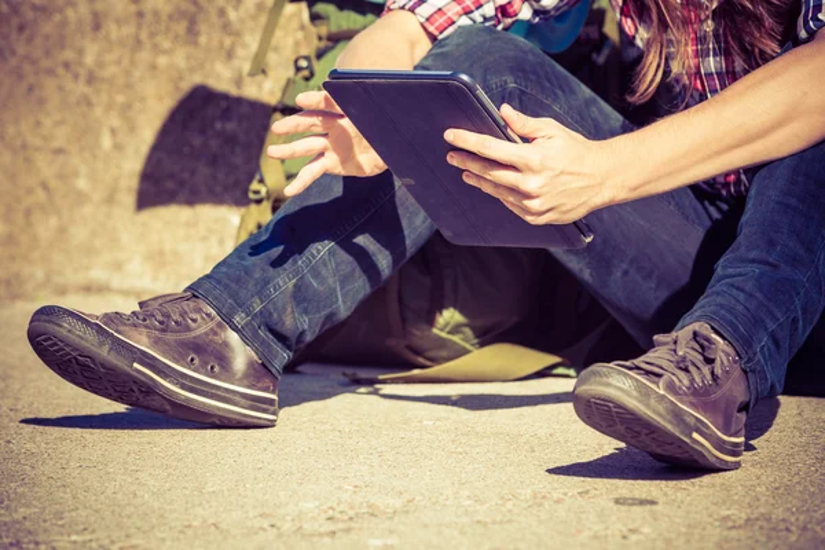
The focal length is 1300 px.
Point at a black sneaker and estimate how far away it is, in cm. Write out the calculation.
Pixel: (160, 359)
Edges: (30, 326), (275, 389)
Size in the image = √((275 − 30)² + (389 − 326)²) = 253 px
Real size ≈ 25.1 cm
Distance from the camera = focal length × real size / size in the image = 1300 × 25.1 / 253 = 129.0 cm
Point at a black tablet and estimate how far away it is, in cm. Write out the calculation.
Pixel: (425, 150)
Edges: (334, 70), (579, 246)
Size in the image = √((579 − 334)² + (246 − 70)²) = 302 px
Real size ≈ 29.0 cm
Distance from the camera = focal length × real size / size in the image = 1300 × 29.0 / 302 = 124.8 cm
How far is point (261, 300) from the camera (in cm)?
132.6
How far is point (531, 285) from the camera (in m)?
1.72
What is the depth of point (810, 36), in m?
1.24
